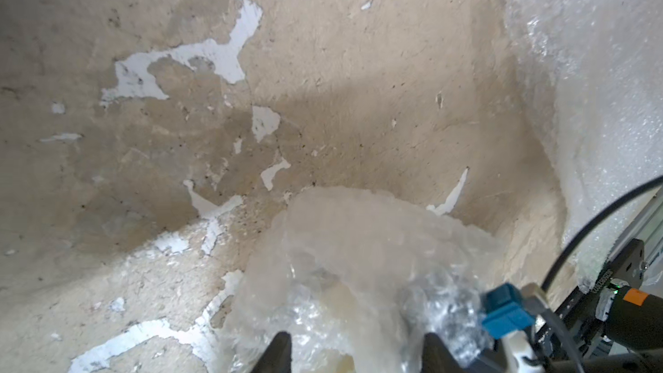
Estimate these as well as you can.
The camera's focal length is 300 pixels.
[request] Determine the vertical component, in the gripper camera image, of the bubble wrap located at (608, 2)'s offset from the gripper's pointing line.
(A) 9.9 cm up
(B) 9.9 cm down
[reply] (A) 9.9 cm up
[request] Report the distance the bubble wrap located at (608, 2) lies ahead of the fingertips along the gripper's heading.
(A) 24.4 cm
(B) 48.8 cm
[reply] (A) 24.4 cm
[request] need to line the fingers up with the bubble wrap located at (608, 2), which way, left or right?
(A) left
(B) right
[reply] (B) right
